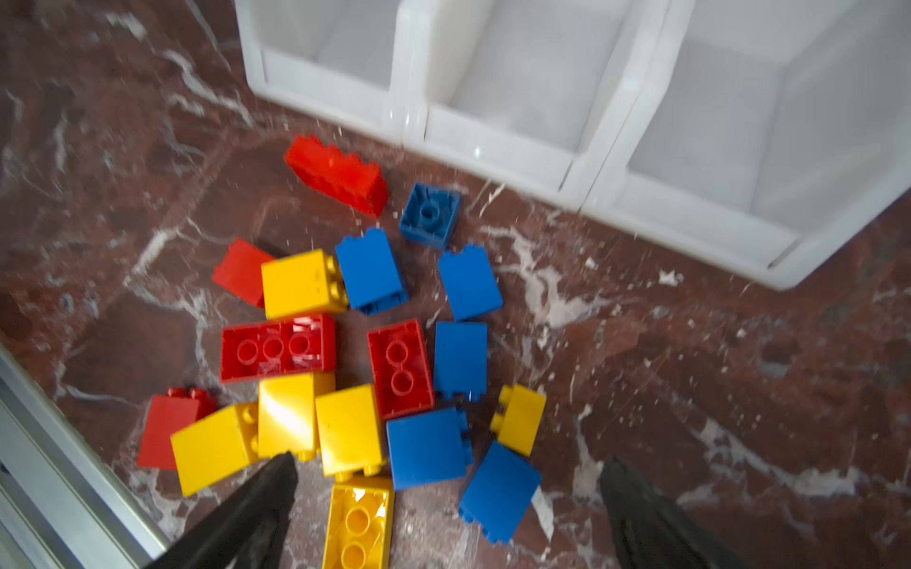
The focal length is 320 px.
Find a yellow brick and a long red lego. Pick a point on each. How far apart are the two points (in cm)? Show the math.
Yellow brick: at (216, 445), depth: about 17.6 cm
Long red lego: at (337, 174), depth: about 20.8 cm
Difference in the image plane: about 15.9 cm
Depth difference = 20.8 - 17.6 = 3.2 cm
Total distance = sqrt(difference in the image plane^2 + depth difference^2) = sqrt(15.9^2 + 3.2^2) = 16.2 cm
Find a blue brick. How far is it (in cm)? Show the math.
Pixel: (375, 287)
Edge pixels: (344, 281), (395, 263)
Span in pixels = sqrt((395 - 344)^2 + (281 - 263)^2) = 54 px
Actual span: about 3.2 cm
Depth = focal length * actual span / span in pixels = 320 * 3.2 / 54 = 19.0 cm
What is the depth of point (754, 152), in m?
0.224
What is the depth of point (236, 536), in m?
0.068
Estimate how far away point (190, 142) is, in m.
0.258
